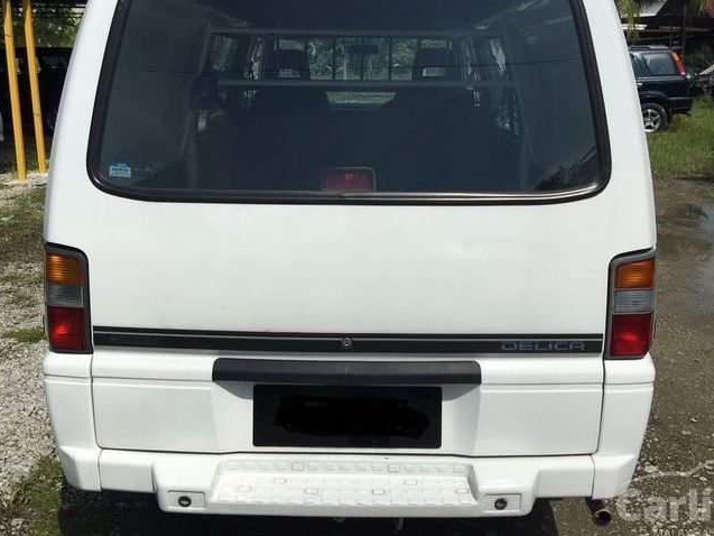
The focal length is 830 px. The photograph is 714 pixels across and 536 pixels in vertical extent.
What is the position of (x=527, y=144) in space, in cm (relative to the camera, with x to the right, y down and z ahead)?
(51, -37, 250)

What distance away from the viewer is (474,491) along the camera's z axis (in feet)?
7.78

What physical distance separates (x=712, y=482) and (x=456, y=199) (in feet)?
6.50

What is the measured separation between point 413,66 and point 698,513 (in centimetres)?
206

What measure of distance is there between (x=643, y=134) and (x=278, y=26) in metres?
1.15

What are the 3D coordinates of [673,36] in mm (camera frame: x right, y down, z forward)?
(11909, -8723, 31191)

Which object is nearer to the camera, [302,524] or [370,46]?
[370,46]

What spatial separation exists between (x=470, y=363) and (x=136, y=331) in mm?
958

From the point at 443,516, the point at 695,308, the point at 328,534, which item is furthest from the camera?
the point at 695,308

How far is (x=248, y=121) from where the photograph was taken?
8.24 ft

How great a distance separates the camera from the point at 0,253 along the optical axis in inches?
290

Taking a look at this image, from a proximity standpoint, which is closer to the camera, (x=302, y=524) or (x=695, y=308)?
(x=302, y=524)

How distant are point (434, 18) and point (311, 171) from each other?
590mm

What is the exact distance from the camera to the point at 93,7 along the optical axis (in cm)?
241

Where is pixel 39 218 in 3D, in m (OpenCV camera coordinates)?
(-3.37, -0.53, 8.87)

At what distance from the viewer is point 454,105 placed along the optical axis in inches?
98.3

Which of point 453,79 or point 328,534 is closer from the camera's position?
point 453,79

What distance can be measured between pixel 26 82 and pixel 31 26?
433cm

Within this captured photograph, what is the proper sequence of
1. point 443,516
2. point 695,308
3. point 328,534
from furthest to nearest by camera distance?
1. point 695,308
2. point 328,534
3. point 443,516

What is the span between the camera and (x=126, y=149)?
2.43 meters

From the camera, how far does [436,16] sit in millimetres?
2469

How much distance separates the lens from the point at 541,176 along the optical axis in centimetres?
241

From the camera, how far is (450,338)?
2.37 meters
